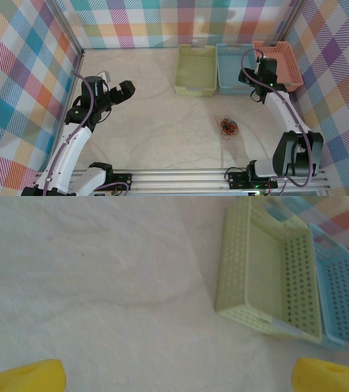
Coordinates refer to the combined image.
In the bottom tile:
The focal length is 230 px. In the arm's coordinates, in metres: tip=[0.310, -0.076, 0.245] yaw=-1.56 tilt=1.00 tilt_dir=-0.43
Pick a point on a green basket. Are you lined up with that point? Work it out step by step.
Green basket: pixel (243, 260)
Spot straight below the gripper: (72, 378)
Gap right in the image: about 0.230 m
Gap up in the image: about 0.185 m
Image right, in the arm's axes = (cos(yaw), sin(yaw)) = (cos(-1.56), sin(-1.56)) = (0.011, -1.000)
Image up, in the arm's axes = (-sin(yaw), cos(yaw)) = (1.000, 0.011)
Move = gap right * image right + gap up * image up = 0.230 * (0.011, -1.000) + 0.185 * (1.000, 0.011) = (0.188, -0.228) m
Goal = tip + move = (0.310, -0.076) + (0.188, -0.228) = (0.498, -0.304) m
Distance to move = sqrt(0.188^2 + (-0.228)^2) = 0.296 m
Lined up (within 0.02 m)? 0.296 >= 0.02, so no
